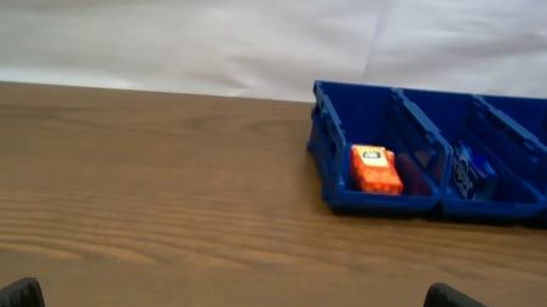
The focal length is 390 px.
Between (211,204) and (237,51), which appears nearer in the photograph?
(211,204)

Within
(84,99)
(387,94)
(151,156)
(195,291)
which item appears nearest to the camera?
(195,291)

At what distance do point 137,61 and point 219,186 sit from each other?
0.917 feet

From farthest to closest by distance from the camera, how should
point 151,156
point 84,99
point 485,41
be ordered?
point 485,41 → point 84,99 → point 151,156

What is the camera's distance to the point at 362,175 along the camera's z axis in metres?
0.388

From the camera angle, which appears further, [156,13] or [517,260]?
[156,13]

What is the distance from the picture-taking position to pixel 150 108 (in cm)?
54.3

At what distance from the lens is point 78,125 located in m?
0.475

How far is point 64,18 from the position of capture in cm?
52.7

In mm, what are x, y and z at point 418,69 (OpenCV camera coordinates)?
(214, -126, 621)

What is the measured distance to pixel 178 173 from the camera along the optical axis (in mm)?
418

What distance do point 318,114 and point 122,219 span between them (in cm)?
24.6

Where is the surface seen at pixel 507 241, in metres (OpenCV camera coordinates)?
(0.222, 0.084, 0.402)

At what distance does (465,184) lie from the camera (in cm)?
42.7

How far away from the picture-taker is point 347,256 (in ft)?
1.148

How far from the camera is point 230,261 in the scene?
32.2cm

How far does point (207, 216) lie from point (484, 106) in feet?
1.116

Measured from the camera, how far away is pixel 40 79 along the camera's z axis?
565 mm

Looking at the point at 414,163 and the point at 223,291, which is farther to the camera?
the point at 414,163

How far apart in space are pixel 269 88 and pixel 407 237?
31.9cm

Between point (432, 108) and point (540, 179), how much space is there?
0.146 metres

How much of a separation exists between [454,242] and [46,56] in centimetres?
58.1

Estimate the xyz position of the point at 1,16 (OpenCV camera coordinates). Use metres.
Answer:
(-0.385, -0.196, 0.514)
